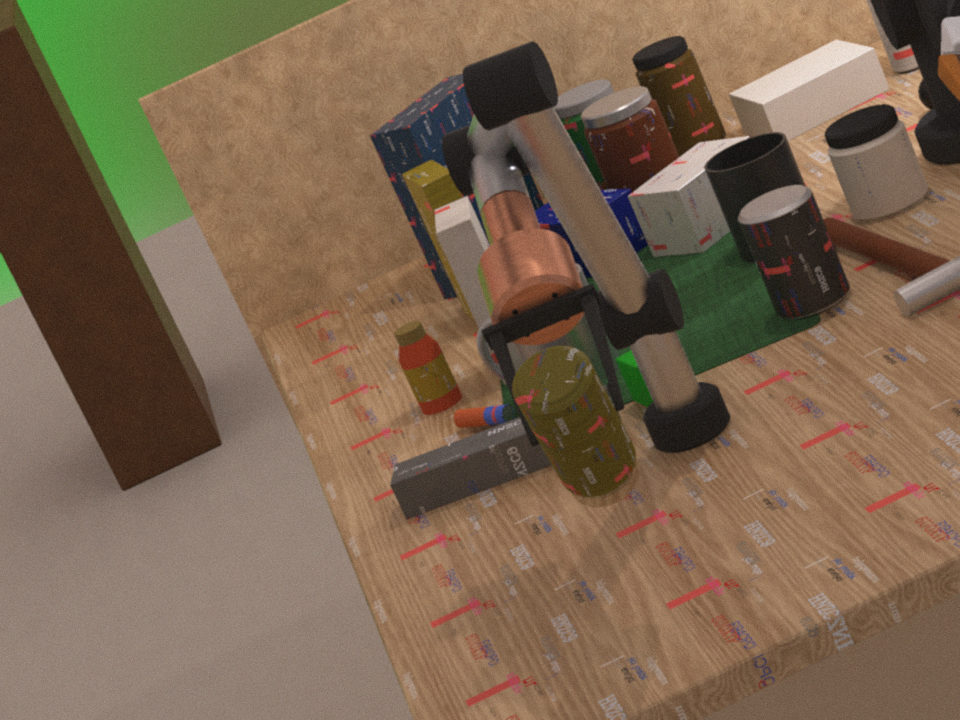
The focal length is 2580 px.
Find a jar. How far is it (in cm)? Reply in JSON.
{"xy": [628, 138], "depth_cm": 287.7}
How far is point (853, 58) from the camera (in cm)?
298.5
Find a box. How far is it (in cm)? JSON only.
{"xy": [810, 90], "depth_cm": 297.9}
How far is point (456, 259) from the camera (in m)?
2.569
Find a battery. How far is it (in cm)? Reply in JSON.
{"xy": [483, 416], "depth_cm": 251.4}
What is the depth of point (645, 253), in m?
2.817
